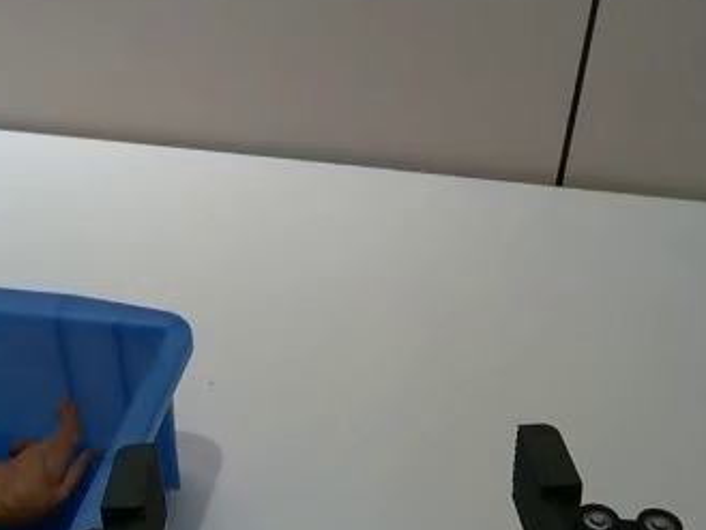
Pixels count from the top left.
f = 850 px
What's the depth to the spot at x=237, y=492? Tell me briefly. I'd estimate 13.3 in.
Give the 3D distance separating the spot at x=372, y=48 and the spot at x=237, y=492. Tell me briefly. They're about 11.4 in apart.
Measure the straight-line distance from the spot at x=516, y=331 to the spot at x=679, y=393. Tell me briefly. Straight line: 3.1 in.
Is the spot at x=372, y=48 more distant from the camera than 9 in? yes
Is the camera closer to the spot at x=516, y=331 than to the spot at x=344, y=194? yes
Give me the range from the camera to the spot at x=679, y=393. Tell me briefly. Roughly 15.6 in from the viewpoint.
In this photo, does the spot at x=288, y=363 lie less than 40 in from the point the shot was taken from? yes
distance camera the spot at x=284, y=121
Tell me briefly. I'd say 21.6 in.
